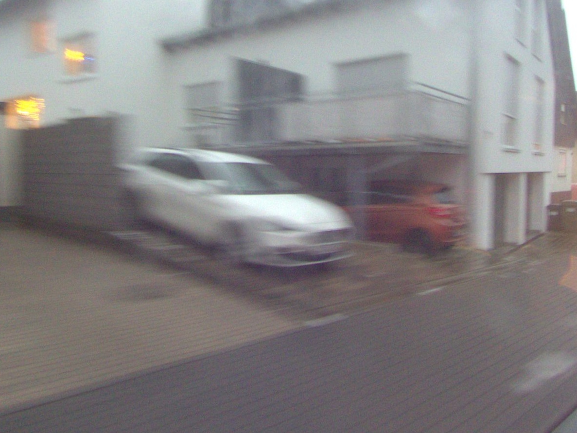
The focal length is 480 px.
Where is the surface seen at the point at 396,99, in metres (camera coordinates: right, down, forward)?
(1.94, -2.04, 8.78)

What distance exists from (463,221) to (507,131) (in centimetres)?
369

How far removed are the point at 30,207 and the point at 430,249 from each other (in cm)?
886

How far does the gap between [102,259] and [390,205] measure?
5.59 meters

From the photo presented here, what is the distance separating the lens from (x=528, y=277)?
8165 millimetres

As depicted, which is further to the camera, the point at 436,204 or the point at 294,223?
the point at 436,204

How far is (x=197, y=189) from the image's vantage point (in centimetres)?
732

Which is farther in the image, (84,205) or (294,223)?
(84,205)

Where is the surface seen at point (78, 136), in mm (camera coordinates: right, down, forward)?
(-4085, -1484, 9076)

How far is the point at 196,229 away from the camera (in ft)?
24.2

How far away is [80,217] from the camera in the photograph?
924 cm

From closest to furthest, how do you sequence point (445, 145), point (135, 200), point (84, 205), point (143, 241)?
point (143, 241), point (135, 200), point (84, 205), point (445, 145)

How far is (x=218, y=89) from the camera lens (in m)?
15.6

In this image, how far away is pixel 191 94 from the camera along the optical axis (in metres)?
16.5

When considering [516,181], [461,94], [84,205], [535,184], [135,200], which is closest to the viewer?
[135,200]

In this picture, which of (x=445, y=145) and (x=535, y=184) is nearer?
(x=445, y=145)

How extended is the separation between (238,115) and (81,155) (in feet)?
12.4

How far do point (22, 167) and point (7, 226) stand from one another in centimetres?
162

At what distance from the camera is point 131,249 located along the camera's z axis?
7.74 meters

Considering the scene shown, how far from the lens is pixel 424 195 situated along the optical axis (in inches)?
377

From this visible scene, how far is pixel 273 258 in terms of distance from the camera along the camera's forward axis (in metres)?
6.41

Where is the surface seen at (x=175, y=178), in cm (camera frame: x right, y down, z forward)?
(-186, -60, 778)

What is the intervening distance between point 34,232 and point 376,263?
22.6 ft
